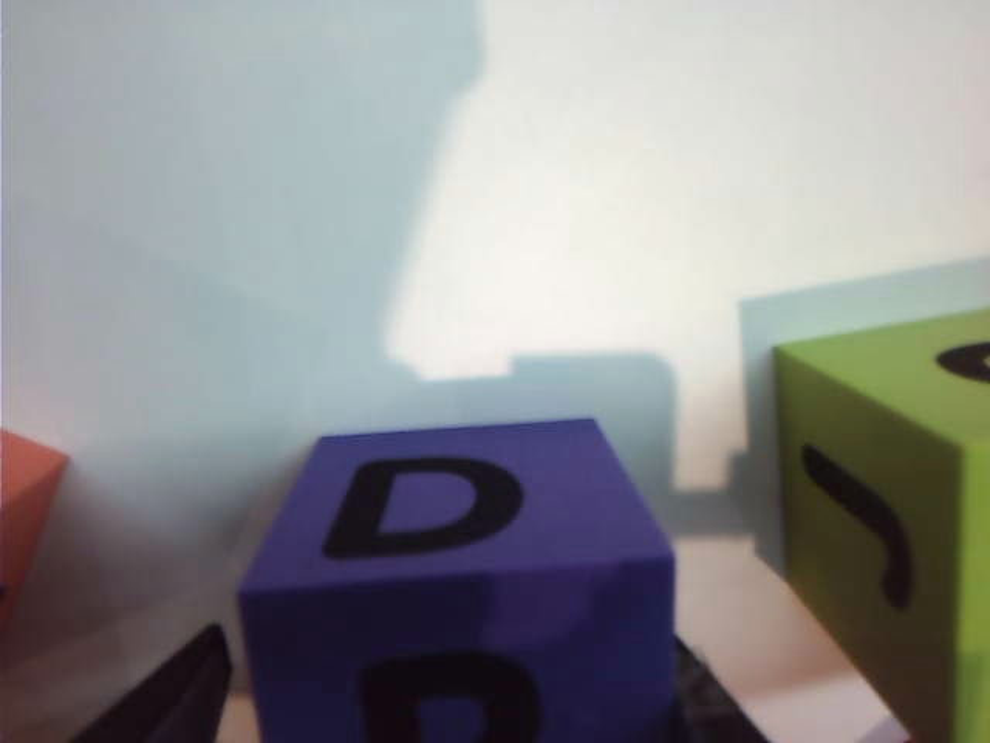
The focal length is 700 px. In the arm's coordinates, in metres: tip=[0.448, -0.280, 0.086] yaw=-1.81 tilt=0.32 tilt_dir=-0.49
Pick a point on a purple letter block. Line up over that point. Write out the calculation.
Purple letter block: pixel (450, 542)
Going straight down, the gripper lands at: (439, 654)
Offset right in the picture ~ 0.002 m
Offset up in the picture ~ 0.018 m
Picture right, in the arm's axes = (cos(yaw), sin(yaw)) = (cos(-1.81), sin(-1.81)) = (-0.237, -0.972)
Picture up, in the arm's axes = (-sin(yaw), cos(yaw)) = (0.972, -0.237)
Move = offset right * picture right + offset up * picture up = 0.002 * (-0.237, -0.972) + 0.018 * (0.972, -0.237) = (0.017, -0.006) m
Goal = tip + move = (0.448, -0.280) + (0.017, -0.006) = (0.465, -0.286) m
Distance to move = sqrt(0.017**2 + (-0.006)**2) = 0.018 m
Lined up before moving (within 0.02 m)? 0.018 < 0.02, so yes
